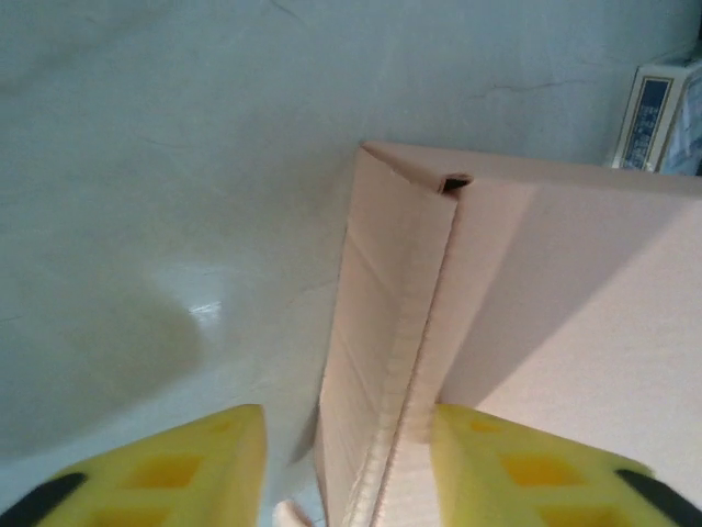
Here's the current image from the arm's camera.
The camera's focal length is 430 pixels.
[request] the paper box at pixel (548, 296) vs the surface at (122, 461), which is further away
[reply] paper box at pixel (548, 296)
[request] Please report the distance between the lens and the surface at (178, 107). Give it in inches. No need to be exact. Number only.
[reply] 3
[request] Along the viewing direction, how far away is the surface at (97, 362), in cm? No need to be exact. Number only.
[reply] 8
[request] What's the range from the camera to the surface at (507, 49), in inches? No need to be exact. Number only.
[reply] 5
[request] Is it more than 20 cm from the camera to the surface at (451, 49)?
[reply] no
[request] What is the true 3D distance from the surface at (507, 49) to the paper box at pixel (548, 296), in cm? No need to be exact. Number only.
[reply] 7
